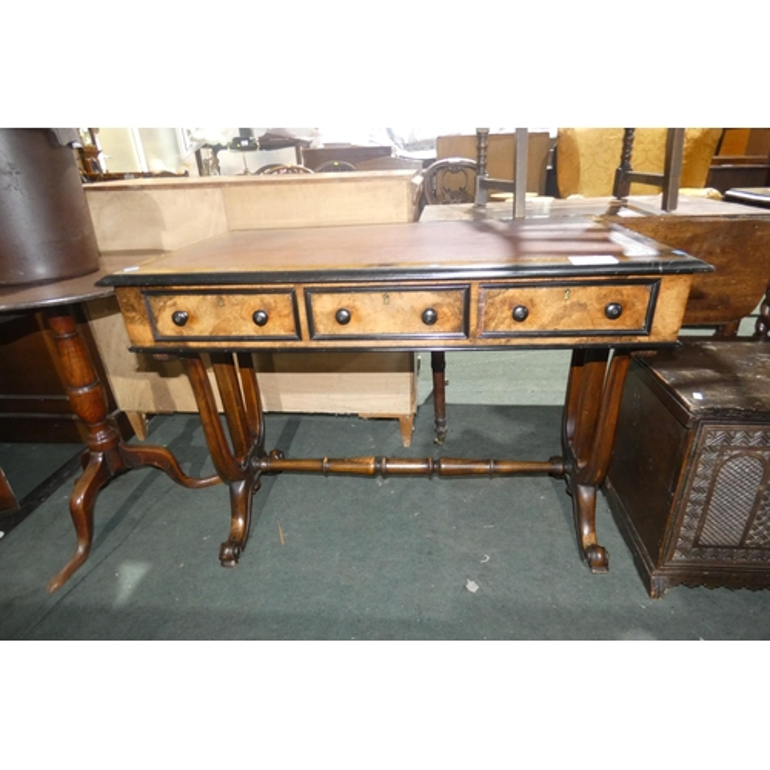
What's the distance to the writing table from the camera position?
Its depth is about 106 centimeters.

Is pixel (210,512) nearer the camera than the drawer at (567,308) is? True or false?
false

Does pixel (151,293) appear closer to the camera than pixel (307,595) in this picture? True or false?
true

